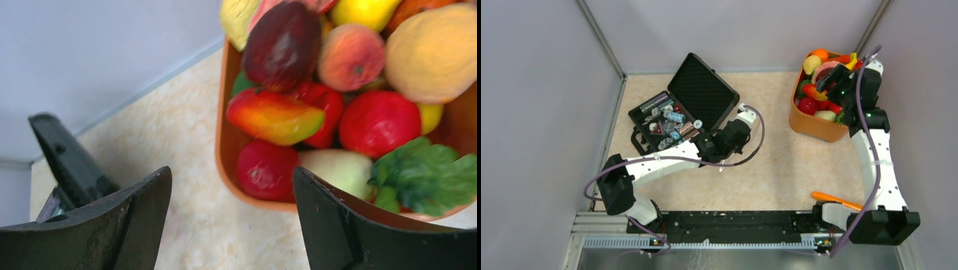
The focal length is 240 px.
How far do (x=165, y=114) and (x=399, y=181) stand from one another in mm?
517

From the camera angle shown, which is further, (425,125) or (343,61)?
(425,125)

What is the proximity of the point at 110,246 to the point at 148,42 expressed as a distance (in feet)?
1.851

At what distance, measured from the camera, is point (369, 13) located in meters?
0.249

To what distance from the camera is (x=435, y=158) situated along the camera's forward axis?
216 mm

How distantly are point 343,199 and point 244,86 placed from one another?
0.239 m

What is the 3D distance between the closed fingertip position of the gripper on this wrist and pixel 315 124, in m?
0.120

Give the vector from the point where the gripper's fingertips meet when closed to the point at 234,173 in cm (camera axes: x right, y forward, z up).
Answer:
(-0.2, 16.4, -2.7)

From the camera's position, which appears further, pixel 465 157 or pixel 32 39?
pixel 32 39

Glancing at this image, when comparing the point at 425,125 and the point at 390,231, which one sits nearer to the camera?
the point at 390,231

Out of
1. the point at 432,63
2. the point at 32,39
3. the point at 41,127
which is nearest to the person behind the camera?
the point at 432,63

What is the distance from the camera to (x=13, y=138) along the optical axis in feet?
2.362

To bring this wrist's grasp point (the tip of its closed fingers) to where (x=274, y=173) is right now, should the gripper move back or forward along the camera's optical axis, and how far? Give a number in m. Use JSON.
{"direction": "forward", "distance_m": 0.111}

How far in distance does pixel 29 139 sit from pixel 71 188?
27.5 cm

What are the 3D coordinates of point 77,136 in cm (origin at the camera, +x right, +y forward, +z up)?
(-50.5, 75.5, 0.1)

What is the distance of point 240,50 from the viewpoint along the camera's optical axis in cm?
36.1

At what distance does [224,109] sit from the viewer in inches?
13.10

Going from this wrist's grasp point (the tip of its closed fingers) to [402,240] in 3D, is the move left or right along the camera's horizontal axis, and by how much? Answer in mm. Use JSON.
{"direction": "right", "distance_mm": 39}

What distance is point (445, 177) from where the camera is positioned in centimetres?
20.9

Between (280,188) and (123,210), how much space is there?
0.660 feet

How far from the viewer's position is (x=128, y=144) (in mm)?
644

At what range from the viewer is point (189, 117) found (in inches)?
22.57

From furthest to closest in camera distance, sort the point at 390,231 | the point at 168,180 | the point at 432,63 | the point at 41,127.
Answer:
the point at 41,127 → the point at 432,63 → the point at 168,180 → the point at 390,231

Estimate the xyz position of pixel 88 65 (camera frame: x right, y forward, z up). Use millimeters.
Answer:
(-351, 561, 166)

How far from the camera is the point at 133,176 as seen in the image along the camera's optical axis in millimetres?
609

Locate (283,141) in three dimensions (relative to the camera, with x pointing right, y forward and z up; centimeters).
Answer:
(4.6, 25.0, -0.5)

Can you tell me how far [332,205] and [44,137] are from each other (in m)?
0.581
